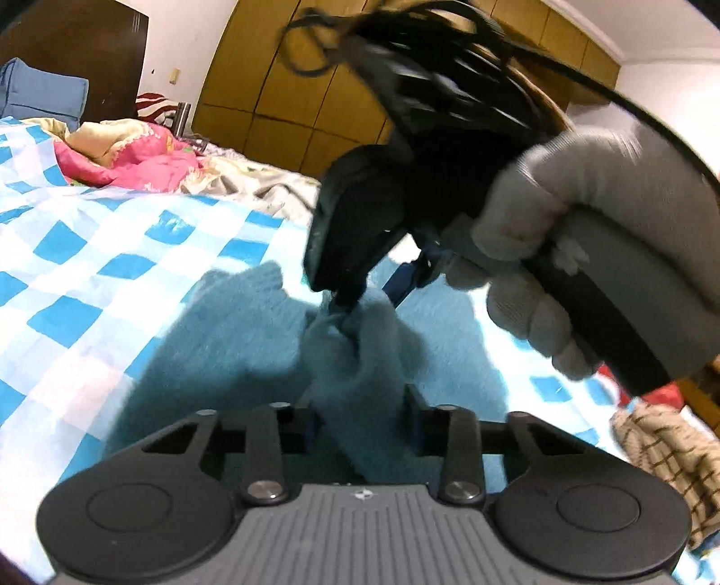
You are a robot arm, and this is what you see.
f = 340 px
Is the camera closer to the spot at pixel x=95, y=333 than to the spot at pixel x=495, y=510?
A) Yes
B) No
B
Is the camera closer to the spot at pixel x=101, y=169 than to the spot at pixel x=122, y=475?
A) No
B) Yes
A
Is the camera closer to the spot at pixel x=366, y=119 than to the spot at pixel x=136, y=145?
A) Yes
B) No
B
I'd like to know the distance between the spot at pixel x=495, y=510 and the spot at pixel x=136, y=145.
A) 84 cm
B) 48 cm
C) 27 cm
A
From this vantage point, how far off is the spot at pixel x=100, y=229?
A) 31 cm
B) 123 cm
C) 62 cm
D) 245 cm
A
